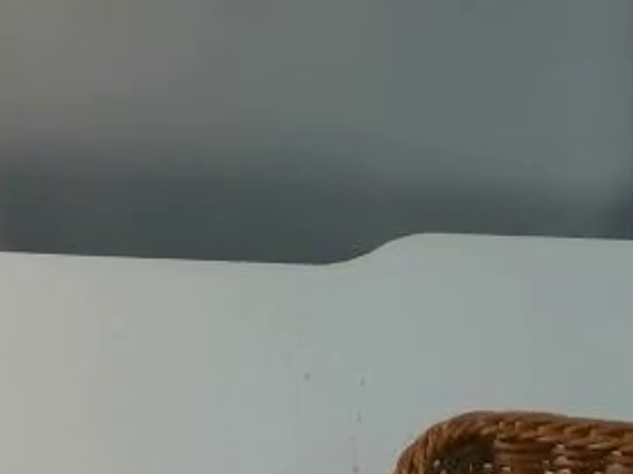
Q: Estimate how far from the lens pixel 112,214 is.
A: 32.9 inches
Q: Please estimate how far pixel 112,214 lies from the grey partition wall @ 307,10.
A: 7.4 inches
Q: Find the depth of pixel 389,60.
A: 29.3 inches
Q: How far apart are pixel 361,82 and the basket @ 622,452 in real space, point to point?
A: 11.8 inches
